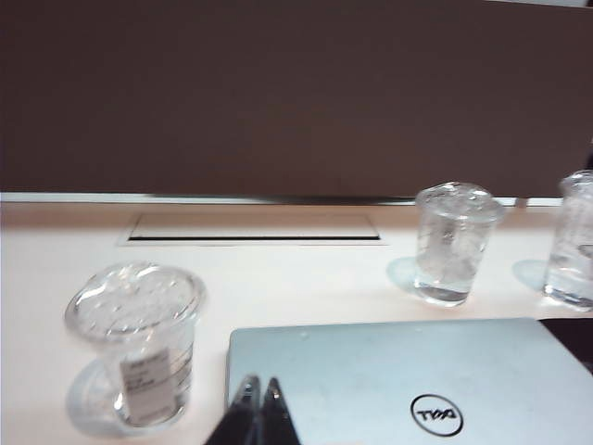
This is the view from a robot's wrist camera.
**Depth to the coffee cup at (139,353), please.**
28 cm

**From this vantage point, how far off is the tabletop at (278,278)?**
54 cm

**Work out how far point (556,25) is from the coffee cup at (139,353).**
75 cm

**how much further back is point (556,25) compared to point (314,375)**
30 cm

